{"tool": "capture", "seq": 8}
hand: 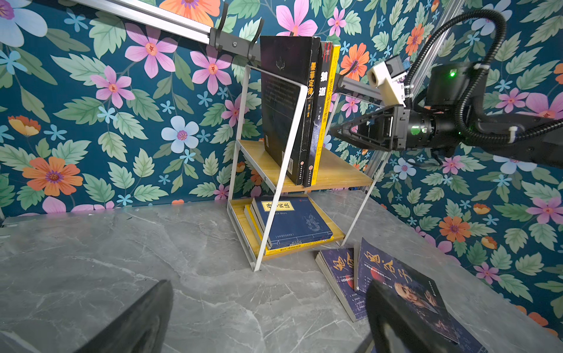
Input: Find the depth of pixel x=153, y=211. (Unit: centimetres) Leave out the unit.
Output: 50.4
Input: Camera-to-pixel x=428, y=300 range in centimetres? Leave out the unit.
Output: 45.6
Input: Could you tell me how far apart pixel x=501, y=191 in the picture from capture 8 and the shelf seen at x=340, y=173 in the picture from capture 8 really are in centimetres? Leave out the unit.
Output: 58.5
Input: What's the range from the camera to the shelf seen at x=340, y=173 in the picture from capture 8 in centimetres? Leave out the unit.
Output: 47.0
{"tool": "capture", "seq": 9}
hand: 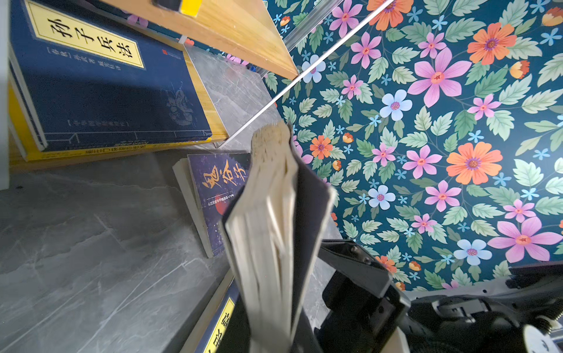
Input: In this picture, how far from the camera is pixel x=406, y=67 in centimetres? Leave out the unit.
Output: 60.1
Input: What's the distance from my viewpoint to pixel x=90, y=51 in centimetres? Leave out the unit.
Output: 19.6
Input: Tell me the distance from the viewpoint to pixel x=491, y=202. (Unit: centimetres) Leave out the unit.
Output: 58.6
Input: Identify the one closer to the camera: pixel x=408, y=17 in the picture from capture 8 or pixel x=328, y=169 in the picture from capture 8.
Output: pixel x=328, y=169 in the picture from capture 8
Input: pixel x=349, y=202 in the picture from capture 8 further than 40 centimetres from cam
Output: Yes
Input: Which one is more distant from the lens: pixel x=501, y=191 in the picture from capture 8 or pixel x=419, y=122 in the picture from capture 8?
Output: pixel x=501, y=191 in the picture from capture 8
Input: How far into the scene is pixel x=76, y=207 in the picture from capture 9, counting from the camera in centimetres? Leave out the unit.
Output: 20.6
